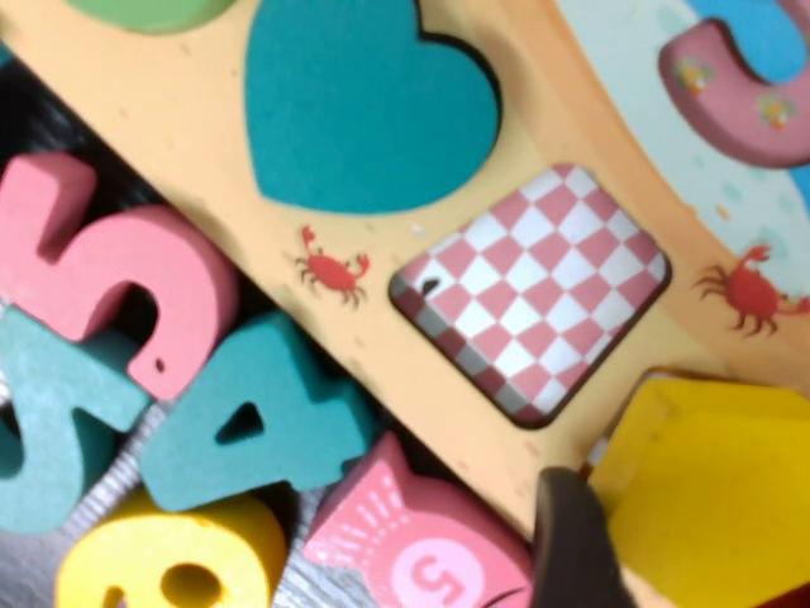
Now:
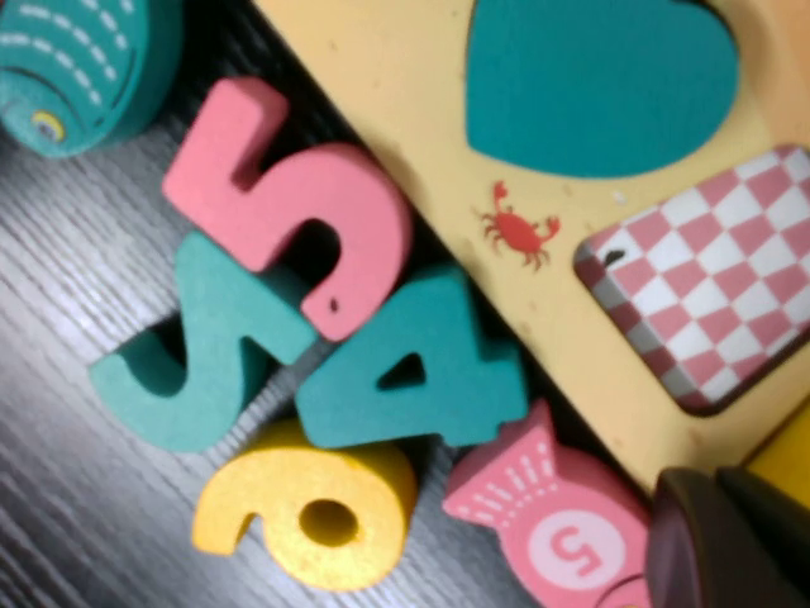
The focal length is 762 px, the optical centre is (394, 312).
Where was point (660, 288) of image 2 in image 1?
[477, 310]
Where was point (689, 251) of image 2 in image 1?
[496, 273]
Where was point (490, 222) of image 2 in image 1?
[304, 265]
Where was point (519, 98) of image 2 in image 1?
[302, 144]
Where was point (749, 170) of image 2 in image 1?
[536, 191]
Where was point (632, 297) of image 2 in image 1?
[454, 322]
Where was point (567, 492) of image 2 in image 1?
[419, 521]
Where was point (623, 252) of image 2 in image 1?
[437, 281]
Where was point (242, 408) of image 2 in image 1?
[89, 480]
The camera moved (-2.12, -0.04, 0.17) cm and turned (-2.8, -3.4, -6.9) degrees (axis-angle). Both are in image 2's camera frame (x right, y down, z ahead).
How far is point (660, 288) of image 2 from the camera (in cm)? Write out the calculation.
Match in image 1: (477, 310)
Lens distortion: small
With the camera's turn undone = (477, 310) rotated by (2.8, 3.4, 6.9) degrees = (525, 285)
Shift in x = 525 - 660 = -135 px
Pixels from centre = 525 - 394 = 131 px
Depth = (focal length * move right - pixels from centre * move ahead) / shift = (762 * (-2.12) - 131 * 0.17) / (-135) = (-1615.44 - 22.27) / (-135) = -1637.71 / (-135) = 12.1 cm
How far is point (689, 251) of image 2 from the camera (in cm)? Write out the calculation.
Match in image 1: (496, 273)
Lens distortion: small
With the camera's turn undone = (496, 273) rotated by (2.8, 3.4, 6.9) degrees = (549, 251)
Shift in x = 549 - 689 = -140 px
Pixels from centre = 549 - 394 = 155 px
Depth = (focal length * move right - pixels from centre * move ahead) / shift = (762 * (-2.12) - 155 * 0.17) / (-140) = (-1615.44 - 26.35) / (-140) = -1641.79 / (-140) = 11.7 cm
